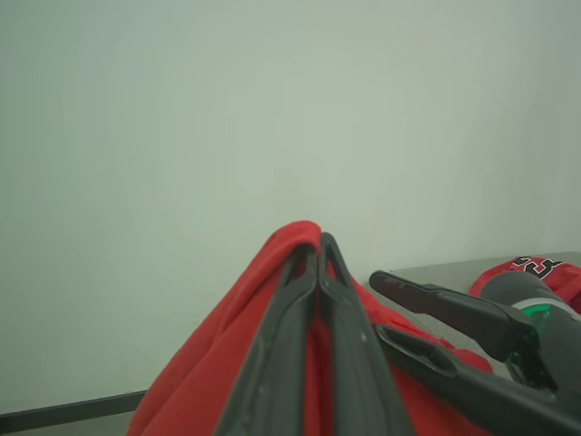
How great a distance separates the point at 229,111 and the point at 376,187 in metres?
0.395

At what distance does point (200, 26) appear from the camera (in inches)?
20.58

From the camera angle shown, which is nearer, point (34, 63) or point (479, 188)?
point (34, 63)

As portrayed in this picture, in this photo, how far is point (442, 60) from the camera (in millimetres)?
693

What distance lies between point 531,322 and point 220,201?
1.867 ft

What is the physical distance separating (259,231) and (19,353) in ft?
1.751

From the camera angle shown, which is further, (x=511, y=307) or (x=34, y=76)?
(x=34, y=76)

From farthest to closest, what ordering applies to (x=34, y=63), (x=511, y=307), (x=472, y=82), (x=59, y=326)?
(x=472, y=82) > (x=59, y=326) > (x=34, y=63) > (x=511, y=307)

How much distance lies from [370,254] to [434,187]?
0.863 feet

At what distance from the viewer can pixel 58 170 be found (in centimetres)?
52.6

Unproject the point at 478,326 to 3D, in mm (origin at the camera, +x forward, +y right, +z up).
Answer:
(146, 101, -58)

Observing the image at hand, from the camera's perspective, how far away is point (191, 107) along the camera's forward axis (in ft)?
1.841

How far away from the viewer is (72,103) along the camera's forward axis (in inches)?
19.83

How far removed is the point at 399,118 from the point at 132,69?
0.563m

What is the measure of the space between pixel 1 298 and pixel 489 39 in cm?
122.2

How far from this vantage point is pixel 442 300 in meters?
0.147

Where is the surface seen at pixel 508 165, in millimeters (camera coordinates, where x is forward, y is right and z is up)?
(869, 688, 169)

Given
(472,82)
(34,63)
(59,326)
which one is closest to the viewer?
(34,63)

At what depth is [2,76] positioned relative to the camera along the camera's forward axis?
0.462m

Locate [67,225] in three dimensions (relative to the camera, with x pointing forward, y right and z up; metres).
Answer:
(0.554, -0.405, -0.014)

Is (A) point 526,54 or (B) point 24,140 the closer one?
(B) point 24,140

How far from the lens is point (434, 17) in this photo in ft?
2.147

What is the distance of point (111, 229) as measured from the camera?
1.902 feet
